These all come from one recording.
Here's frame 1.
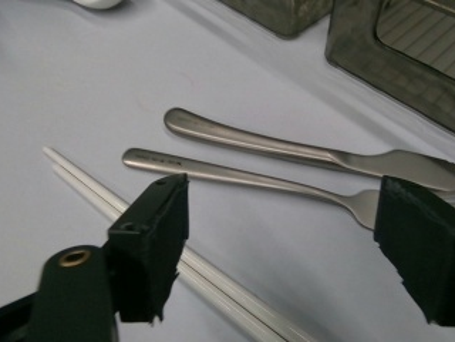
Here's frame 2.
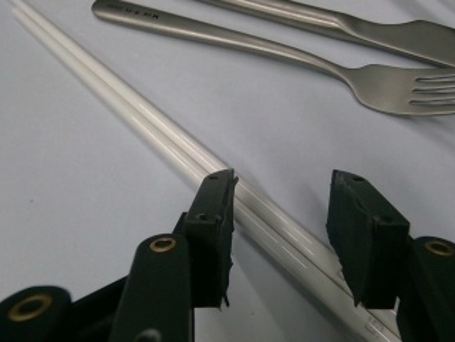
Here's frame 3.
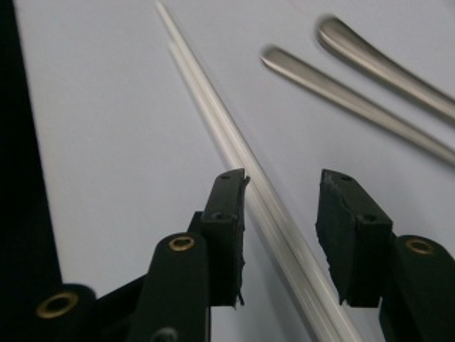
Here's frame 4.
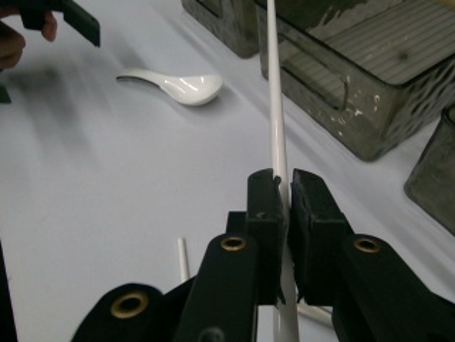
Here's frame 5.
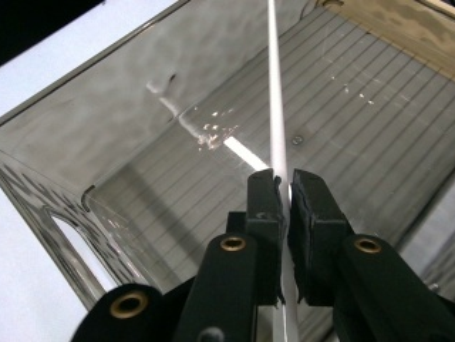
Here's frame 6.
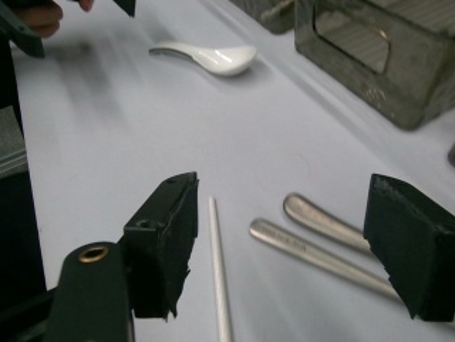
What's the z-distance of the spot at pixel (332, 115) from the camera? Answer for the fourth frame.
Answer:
Its depth is about 0.241 m.
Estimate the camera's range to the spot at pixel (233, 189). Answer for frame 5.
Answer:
Depth: 0.196 m.
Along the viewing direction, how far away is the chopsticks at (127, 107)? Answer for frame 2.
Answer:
About 0.137 m.
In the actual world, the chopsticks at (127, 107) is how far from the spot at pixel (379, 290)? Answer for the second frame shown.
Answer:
Around 0.118 m.
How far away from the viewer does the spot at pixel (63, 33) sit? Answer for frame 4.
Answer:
That's 0.425 m.
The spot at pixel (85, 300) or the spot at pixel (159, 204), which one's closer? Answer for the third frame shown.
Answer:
The spot at pixel (85, 300) is in front.
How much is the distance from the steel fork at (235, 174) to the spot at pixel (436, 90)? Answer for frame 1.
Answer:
roughly 0.119 m
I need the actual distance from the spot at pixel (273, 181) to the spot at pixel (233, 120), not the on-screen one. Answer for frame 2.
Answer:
About 0.031 m, straight-line.
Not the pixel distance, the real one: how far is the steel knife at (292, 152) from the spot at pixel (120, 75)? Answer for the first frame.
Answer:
My estimate is 0.143 m.
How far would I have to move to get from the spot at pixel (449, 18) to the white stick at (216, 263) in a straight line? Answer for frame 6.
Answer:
approx 0.334 m
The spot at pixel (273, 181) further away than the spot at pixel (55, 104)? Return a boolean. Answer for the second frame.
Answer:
False
